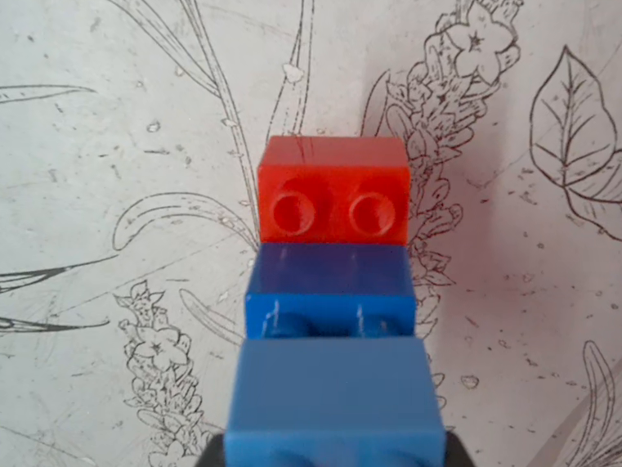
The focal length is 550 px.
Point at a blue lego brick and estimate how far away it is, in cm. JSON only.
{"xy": [321, 290], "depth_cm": 10.3}
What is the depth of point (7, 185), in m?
0.179
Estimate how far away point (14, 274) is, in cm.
19.0
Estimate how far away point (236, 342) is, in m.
0.195
